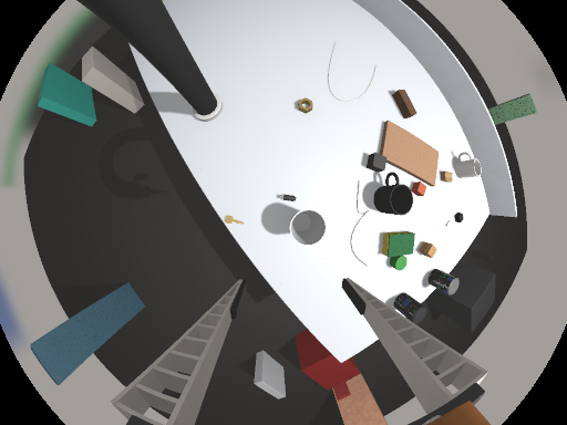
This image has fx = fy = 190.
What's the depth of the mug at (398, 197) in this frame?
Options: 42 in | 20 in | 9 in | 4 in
20 in
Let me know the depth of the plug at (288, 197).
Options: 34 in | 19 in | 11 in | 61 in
19 in
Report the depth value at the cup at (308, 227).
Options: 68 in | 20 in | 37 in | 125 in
20 in
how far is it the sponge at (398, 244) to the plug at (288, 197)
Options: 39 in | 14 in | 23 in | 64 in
14 in
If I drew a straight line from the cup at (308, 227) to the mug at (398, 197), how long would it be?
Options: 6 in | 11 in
11 in
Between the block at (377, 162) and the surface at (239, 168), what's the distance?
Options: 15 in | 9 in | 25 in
15 in
